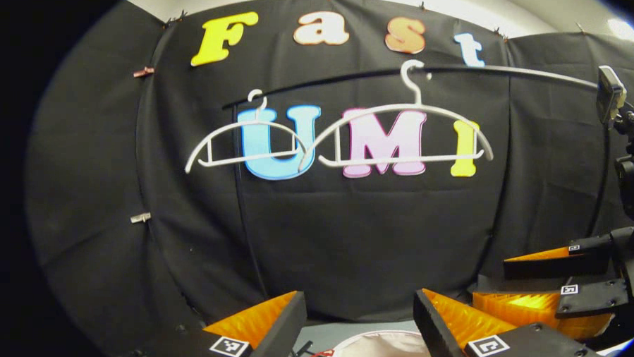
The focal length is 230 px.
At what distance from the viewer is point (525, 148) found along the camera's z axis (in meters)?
0.716

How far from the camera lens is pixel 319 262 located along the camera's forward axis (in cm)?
96.7

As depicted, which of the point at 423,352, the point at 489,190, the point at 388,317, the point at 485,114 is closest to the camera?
the point at 423,352

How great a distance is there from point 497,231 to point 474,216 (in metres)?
0.200

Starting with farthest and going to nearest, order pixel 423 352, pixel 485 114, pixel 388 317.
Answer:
pixel 388 317
pixel 485 114
pixel 423 352

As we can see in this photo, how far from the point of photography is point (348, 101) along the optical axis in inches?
33.31

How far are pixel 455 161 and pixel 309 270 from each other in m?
0.879

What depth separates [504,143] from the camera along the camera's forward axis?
2.622 feet

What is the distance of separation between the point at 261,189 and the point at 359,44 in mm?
810

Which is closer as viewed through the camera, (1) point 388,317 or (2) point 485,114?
(2) point 485,114

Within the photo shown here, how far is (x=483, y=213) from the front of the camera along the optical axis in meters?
0.892

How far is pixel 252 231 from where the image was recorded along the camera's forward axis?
934 millimetres

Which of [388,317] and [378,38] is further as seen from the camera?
[388,317]

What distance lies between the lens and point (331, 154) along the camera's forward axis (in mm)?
879

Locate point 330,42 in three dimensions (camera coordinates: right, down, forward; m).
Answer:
(0.025, -0.661, 0.806)

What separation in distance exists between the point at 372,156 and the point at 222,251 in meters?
0.834

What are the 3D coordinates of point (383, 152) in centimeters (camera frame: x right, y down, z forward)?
(26.1, -12.2, 86.5)

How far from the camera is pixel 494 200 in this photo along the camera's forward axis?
2.860 ft

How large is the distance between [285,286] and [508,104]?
1.474 m

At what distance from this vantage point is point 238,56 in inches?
31.49

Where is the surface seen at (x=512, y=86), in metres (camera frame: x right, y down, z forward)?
(0.831, -0.500, 0.638)

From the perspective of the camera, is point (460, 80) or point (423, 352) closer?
point (423, 352)

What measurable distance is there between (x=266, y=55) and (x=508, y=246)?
61.67 inches
